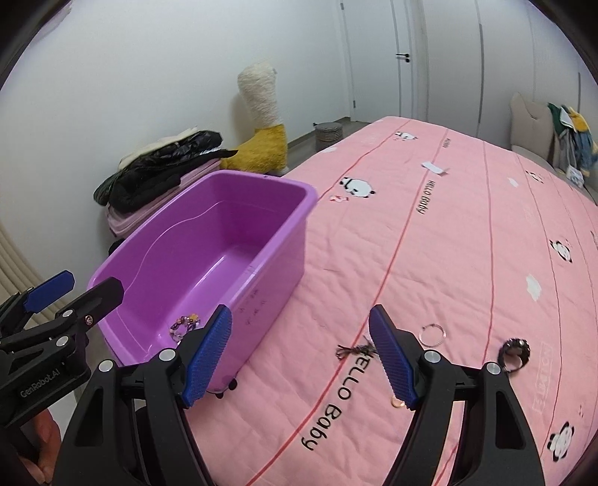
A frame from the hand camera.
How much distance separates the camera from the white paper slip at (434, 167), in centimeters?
70.5
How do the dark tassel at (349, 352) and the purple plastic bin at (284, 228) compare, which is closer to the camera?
purple plastic bin
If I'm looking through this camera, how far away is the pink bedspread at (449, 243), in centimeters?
46.7
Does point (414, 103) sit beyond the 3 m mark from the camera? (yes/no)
No
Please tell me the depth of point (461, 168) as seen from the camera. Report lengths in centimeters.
70.0
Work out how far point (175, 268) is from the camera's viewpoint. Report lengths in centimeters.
40.8
